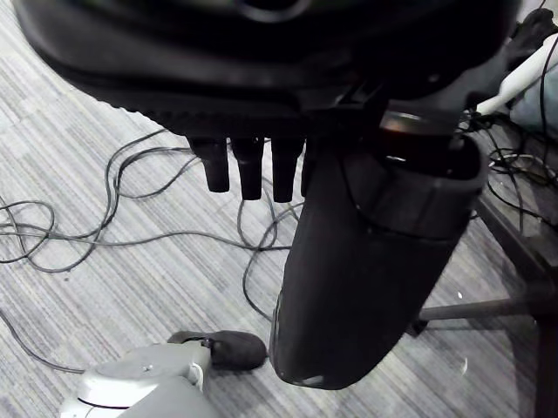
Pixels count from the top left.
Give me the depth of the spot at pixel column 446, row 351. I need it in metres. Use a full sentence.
The camera sees the spot at pixel column 446, row 351 at a depth of 0.643 metres.

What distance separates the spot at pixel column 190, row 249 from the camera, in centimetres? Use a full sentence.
The distance from the camera to the spot at pixel column 190, row 249 is 61.7 centimetres.

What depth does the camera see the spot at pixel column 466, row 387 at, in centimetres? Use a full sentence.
The spot at pixel column 466, row 387 lies at roughly 62.5 centimetres from the camera.

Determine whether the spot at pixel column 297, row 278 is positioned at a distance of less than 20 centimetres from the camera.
Yes

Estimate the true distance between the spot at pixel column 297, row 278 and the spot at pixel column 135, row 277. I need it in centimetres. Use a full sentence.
Taking depth into account, the spot at pixel column 297, row 278 and the spot at pixel column 135, row 277 are 61.1 centimetres apart.

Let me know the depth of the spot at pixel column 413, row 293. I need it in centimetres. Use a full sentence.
The z-distance from the camera to the spot at pixel column 413, row 293 is 7.6 centimetres.

